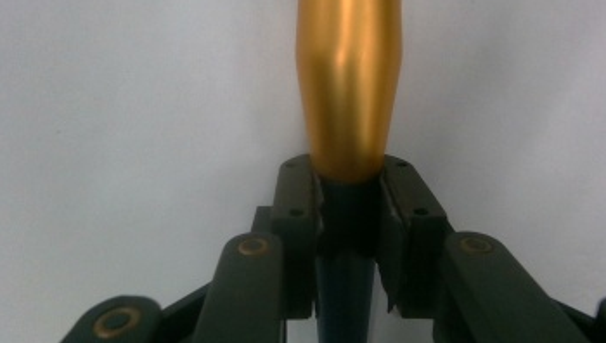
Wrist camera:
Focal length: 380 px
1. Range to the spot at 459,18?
9.9 cm.
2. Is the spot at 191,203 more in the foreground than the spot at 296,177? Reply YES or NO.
NO.
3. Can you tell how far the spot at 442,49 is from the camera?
10.1 cm.
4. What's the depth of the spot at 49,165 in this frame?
10.7 cm.
